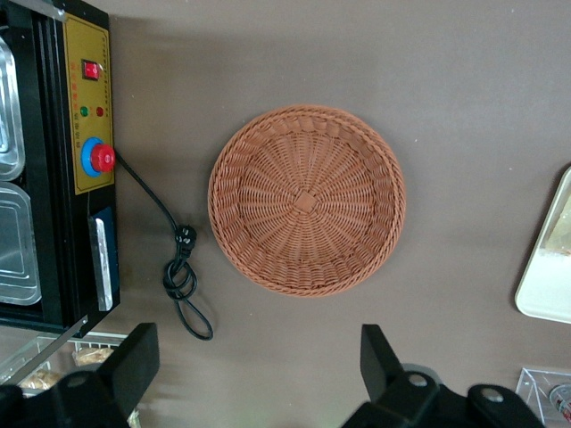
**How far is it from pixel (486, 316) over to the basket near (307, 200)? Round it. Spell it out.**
thirty-seven centimetres

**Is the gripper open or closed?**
Open

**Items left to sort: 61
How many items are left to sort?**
There are 61 items left to sort.

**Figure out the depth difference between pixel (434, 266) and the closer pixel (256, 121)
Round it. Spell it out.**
nine centimetres

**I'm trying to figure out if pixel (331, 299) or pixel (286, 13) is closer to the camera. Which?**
pixel (286, 13)

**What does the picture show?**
A round woven wicker basket sits on a grey surface between a black machine with a yellow control panel and a pale tray, with black gripper fingers at the bottom edge.

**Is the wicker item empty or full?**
Empty

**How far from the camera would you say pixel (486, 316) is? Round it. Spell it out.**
fifty-nine centimetres

